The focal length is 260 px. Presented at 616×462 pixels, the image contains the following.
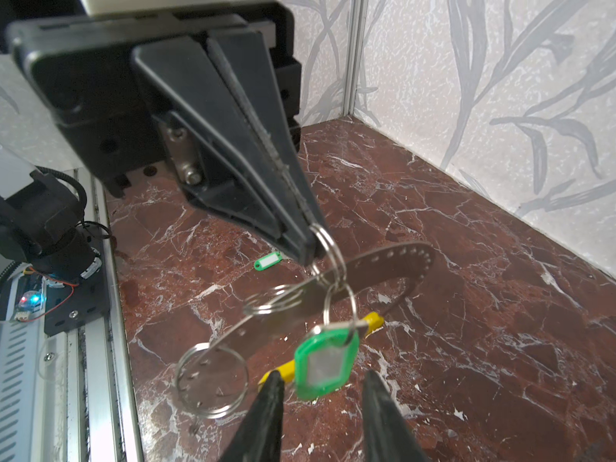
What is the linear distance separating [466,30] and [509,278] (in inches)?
19.05

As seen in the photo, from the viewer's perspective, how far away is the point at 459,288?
16.18 inches

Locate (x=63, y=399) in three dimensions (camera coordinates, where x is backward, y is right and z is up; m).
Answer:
(-0.309, -0.278, -0.180)

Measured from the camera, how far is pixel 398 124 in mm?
757

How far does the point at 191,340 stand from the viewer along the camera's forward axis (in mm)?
356

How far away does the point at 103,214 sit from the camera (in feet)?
1.712

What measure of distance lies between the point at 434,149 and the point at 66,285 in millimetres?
800

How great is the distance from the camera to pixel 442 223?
0.516 metres

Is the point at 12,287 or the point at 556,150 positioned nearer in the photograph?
the point at 12,287

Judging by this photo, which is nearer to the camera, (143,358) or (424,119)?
(143,358)

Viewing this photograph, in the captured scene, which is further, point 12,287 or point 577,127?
point 577,127

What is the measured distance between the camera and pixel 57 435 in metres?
0.286

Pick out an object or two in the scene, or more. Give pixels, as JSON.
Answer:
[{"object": "keyring", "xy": [392, 259]}, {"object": "yellow sleeve", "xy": [372, 320]}, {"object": "small split ring", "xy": [333, 255]}]

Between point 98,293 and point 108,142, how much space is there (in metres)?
0.387

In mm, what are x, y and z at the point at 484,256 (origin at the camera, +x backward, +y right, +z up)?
(-456, 322, -44)

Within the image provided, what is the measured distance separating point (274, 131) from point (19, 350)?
472 millimetres

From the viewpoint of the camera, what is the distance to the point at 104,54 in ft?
0.269

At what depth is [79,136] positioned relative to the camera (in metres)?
0.095
